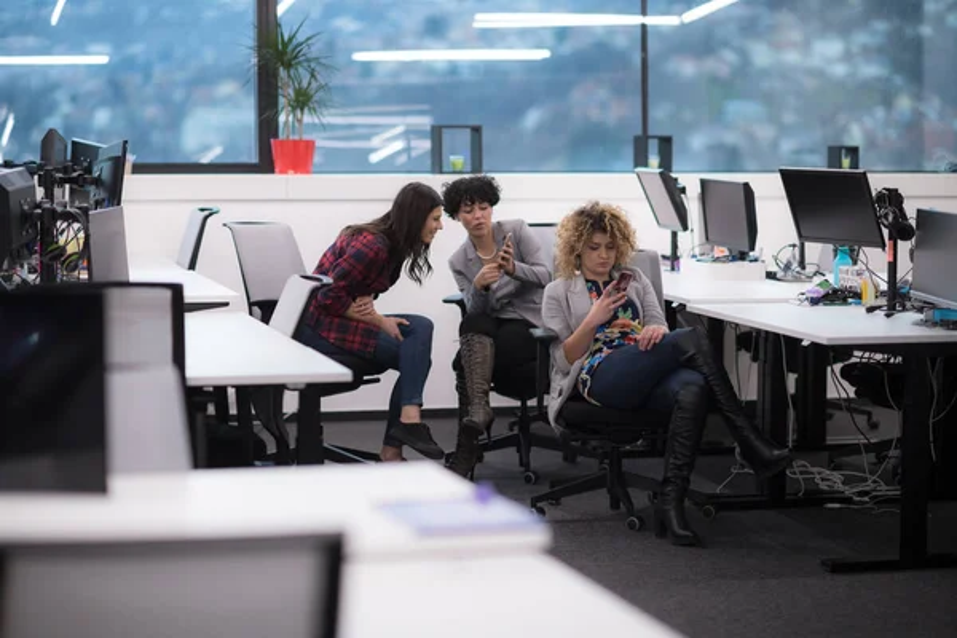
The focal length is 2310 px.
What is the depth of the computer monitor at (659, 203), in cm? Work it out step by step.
Endpoints: (651, 168), (678, 232)
True size ~ 31.8 cm
Apparent size = sqrt((678 - 651)**2 + (232 - 168)**2) = 69 px
Distance from the camera = focal length * true size / apparent size = 2310 * 31.8 / 69 = 1064.6 cm
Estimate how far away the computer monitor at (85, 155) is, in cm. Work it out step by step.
Endpoints: (70, 144), (99, 158)
True size ~ 13.5 cm
Apparent size = sqrt((99 - 70)**2 + (158 - 144)**2) = 32 px
Distance from the camera = focal length * true size / apparent size = 2310 * 13.5 / 32 = 974.5 cm
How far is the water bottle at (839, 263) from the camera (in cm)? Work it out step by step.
Endpoints: (847, 246), (835, 287)
True size ~ 16.5 cm
Apparent size = sqrt((847 - 835)**2 + (287 - 246)**2) = 43 px
Distance from the camera = focal length * true size / apparent size = 2310 * 16.5 / 43 = 886.4 cm
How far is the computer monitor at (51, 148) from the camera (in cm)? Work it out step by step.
Endpoints: (53, 128), (53, 168)
True size ~ 16.7 cm
Apparent size = 168 - 128 = 40 px
Distance from the camera = focal length * true size / apparent size = 2310 * 16.7 / 40 = 964.4 cm
